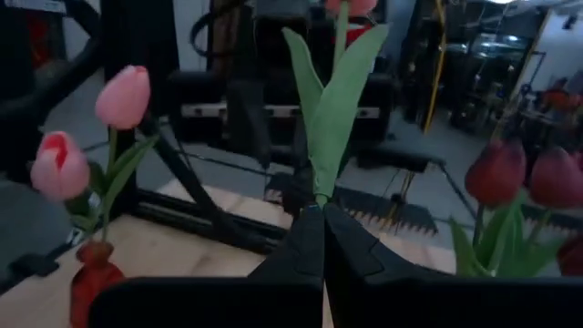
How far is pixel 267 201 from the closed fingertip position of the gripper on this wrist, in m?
0.62

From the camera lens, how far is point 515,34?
14.681ft

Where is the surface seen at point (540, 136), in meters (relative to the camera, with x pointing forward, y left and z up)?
(4.252, -3.584, 0.411)

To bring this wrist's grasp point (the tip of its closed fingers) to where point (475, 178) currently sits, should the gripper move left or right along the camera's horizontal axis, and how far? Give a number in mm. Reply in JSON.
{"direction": "right", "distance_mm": 116}

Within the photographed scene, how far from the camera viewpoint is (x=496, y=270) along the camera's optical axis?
207mm

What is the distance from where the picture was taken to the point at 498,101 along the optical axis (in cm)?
473.2

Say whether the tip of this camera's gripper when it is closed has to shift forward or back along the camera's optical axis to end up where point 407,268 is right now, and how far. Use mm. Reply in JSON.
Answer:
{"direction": "back", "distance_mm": 48}

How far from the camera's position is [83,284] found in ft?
1.12

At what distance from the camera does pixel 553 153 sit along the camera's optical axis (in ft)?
0.73

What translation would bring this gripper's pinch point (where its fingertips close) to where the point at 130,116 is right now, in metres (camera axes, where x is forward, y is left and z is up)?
(0.098, 0.127, 0.053)

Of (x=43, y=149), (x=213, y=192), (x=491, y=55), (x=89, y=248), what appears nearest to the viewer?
(x=43, y=149)

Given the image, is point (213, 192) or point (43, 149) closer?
point (43, 149)

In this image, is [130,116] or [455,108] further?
[455,108]

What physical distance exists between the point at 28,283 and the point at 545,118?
5.58 metres

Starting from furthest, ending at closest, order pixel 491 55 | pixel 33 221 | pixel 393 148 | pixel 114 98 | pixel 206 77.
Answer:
pixel 491 55 > pixel 393 148 > pixel 33 221 > pixel 206 77 > pixel 114 98

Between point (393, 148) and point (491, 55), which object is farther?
point (491, 55)

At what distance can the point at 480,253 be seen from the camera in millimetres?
213

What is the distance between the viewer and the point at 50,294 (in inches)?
15.65

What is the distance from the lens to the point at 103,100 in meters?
0.20

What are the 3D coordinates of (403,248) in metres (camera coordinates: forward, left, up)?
(0.631, -0.232, -0.180)

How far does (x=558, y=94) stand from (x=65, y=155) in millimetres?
5814

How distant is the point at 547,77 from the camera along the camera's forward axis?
4.39m

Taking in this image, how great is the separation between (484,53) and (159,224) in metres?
5.69

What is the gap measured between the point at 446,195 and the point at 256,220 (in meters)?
2.98

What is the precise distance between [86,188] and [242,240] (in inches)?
14.78

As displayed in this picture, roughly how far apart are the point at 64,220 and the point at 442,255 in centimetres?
75.0

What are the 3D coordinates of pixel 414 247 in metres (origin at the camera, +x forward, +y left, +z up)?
(0.642, -0.262, -0.181)
